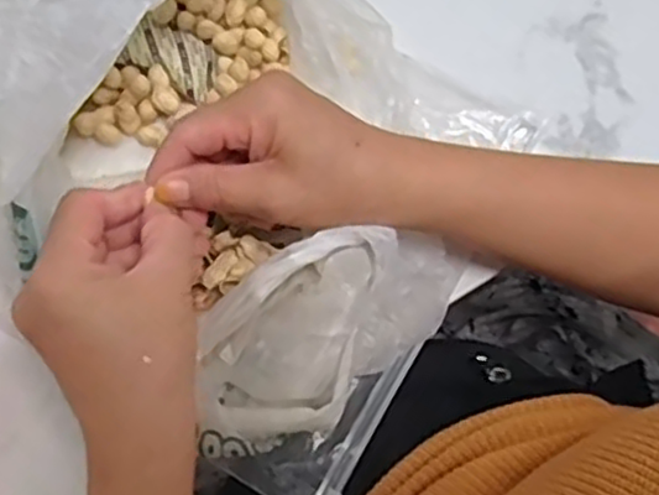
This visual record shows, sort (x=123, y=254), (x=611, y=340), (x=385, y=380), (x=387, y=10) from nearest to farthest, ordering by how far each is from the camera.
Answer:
(x=123, y=254) → (x=385, y=380) → (x=611, y=340) → (x=387, y=10)

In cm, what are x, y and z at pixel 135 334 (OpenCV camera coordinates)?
(-7.9, 3.5, 32.4)

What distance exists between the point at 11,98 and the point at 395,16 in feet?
1.22

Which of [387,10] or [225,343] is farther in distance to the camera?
[387,10]

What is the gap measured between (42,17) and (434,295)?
0.23m

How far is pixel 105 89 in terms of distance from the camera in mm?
451

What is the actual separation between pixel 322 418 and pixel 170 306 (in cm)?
8.0

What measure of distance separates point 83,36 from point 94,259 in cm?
9.8

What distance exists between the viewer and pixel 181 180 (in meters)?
0.37

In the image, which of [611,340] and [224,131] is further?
[611,340]

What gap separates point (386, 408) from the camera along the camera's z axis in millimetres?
411

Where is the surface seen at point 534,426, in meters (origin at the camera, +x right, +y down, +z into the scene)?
(0.091, 0.080, 0.370)

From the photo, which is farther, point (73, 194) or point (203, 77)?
point (203, 77)

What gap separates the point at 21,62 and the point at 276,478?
0.740 ft

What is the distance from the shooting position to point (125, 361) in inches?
12.55

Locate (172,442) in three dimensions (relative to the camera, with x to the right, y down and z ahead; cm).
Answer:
(-6.3, 7.8, 32.1)

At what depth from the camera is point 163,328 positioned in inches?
13.13

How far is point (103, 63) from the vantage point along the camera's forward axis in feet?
1.15

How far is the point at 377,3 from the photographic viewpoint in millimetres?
652

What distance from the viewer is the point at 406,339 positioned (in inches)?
15.90

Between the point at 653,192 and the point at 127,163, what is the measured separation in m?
0.27

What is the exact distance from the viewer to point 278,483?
388 mm

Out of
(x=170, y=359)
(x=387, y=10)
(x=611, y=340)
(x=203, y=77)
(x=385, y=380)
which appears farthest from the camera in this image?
(x=387, y=10)
